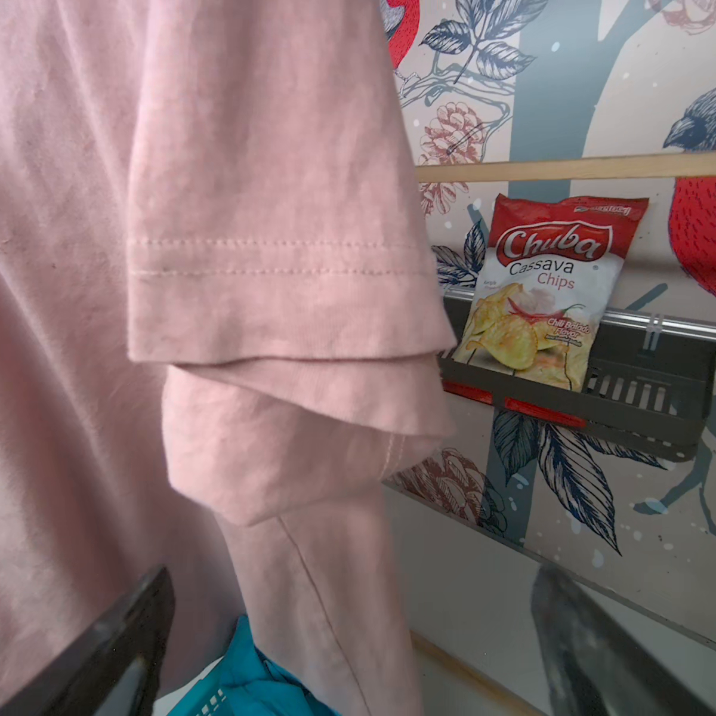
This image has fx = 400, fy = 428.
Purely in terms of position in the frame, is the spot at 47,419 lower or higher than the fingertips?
higher
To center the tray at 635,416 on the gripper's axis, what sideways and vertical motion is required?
right by 11.5 in, down by 5.9 in
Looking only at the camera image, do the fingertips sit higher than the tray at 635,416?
no
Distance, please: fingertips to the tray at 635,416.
17.1 in
